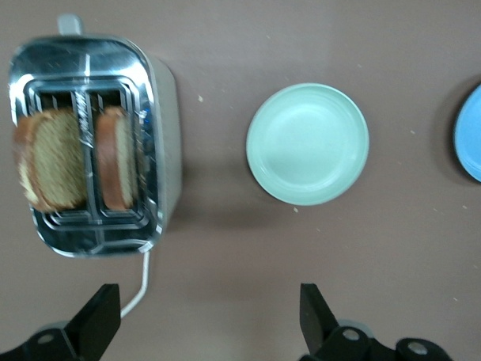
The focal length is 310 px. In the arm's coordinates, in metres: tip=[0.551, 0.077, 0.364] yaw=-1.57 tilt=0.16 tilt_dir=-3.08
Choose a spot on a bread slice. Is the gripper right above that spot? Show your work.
Bread slice: at (47, 150)
Going straight down, the gripper lands at: (222, 156)
Offset right in the picture ~ -0.171 m
Offset up in the picture ~ 0.051 m
Picture right, in the arm's axes = (cos(yaw), sin(yaw)) = (cos(-1.57), sin(-1.57)) = (0.001, -1.000)
Picture up, in the arm's axes = (-sin(yaw), cos(yaw)) = (1.000, 0.001)
Move = offset right * picture right + offset up * picture up = -0.171 * (0.001, -1.000) + 0.051 * (1.000, 0.001) = (0.051, 0.171) m
Target = tip + move = (0.551, 0.077) + (0.051, 0.171) = (0.602, 0.248) m
Length of the move = sqrt(0.051**2 + 0.171**2) = 0.178 m
Lined up (within 0.02 m)? 0.178 >= 0.02, so no
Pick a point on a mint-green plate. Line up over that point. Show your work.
Mint-green plate: at (308, 135)
Going straight down, the gripper lands at: (222, 156)
Offset right in the picture ~ 0.145 m
Offset up in the picture ~ 0.033 m
Picture right, in the arm's axes = (cos(yaw), sin(yaw)) = (cos(-1.57), sin(-1.57)) = (0.001, -1.000)
Picture up, in the arm's axes = (-sin(yaw), cos(yaw)) = (1.000, 0.001)
Move = offset right * picture right + offset up * picture up = 0.145 * (0.001, -1.000) + 0.033 * (1.000, 0.001) = (0.033, -0.145) m
Target = tip + move = (0.551, 0.077) + (0.033, -0.145) = (0.584, -0.068) m
Length of the move = sqrt(0.033**2 + (-0.145)**2) = 0.149 m
Lined up before moving (within 0.02 m)? 0.149 >= 0.02, so no
